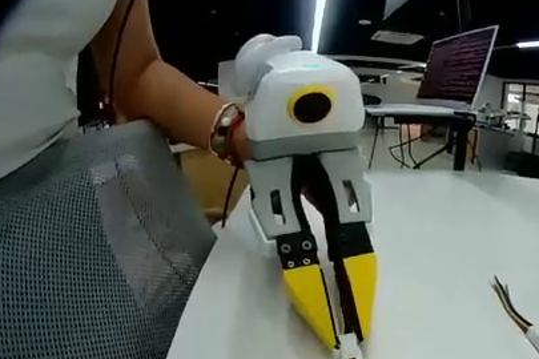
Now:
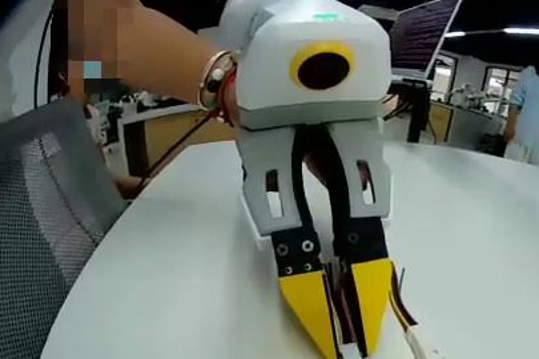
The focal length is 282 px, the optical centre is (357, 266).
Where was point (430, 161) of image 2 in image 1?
[484, 188]
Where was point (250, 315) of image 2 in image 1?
[404, 325]
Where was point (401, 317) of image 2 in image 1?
[515, 317]
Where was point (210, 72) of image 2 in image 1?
moved
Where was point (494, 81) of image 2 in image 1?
[512, 97]
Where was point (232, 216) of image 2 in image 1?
hidden
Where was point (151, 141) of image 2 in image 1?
[187, 171]
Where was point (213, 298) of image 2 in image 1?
hidden
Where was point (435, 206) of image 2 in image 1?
[505, 230]
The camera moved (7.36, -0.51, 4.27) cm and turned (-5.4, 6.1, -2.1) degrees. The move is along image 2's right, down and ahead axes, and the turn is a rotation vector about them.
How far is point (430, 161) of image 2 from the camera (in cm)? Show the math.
Match in image 1: (484, 188)
Lens distortion: too large to triangulate
Depth by eye ≈ 48.0 cm
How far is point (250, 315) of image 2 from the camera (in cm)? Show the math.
Match in image 1: (404, 325)
Lens distortion: too large to triangulate
Depth by eye ≈ 15.5 cm
